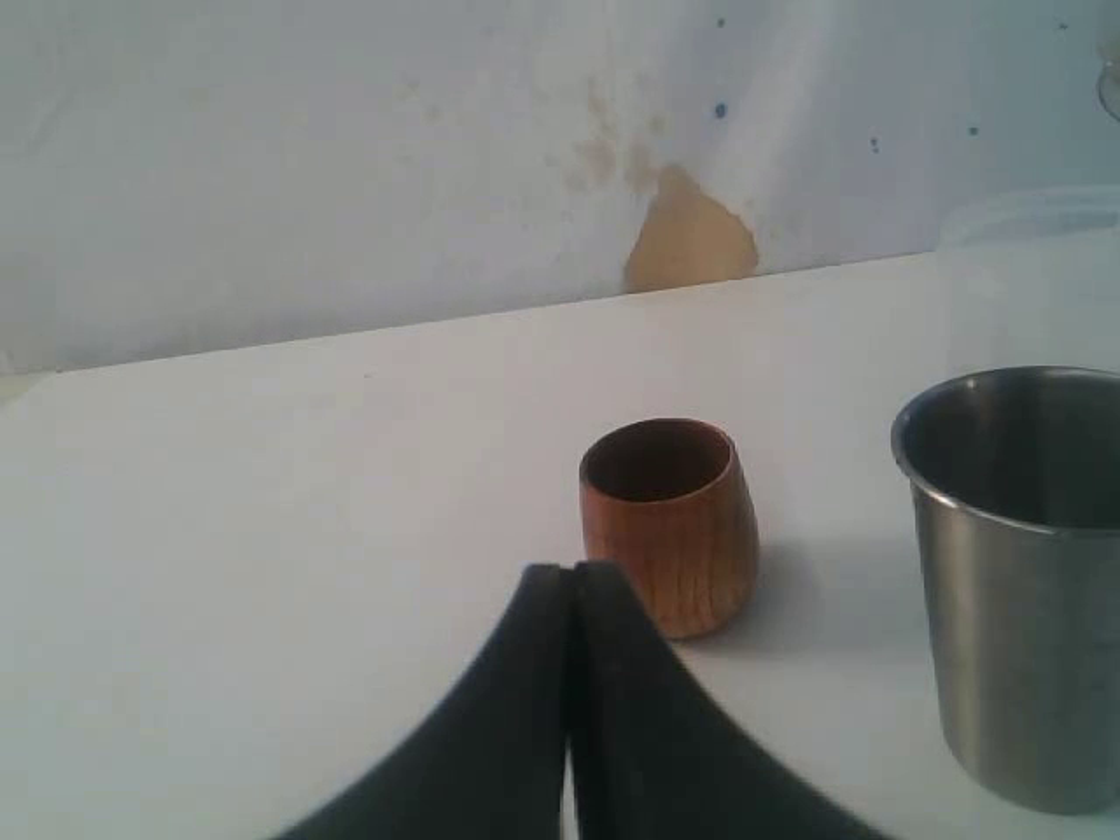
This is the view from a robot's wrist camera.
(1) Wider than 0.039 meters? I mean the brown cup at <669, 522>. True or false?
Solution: true
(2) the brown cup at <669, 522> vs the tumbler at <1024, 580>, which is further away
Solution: brown cup
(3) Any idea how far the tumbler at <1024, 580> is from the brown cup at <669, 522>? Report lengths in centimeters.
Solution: 13
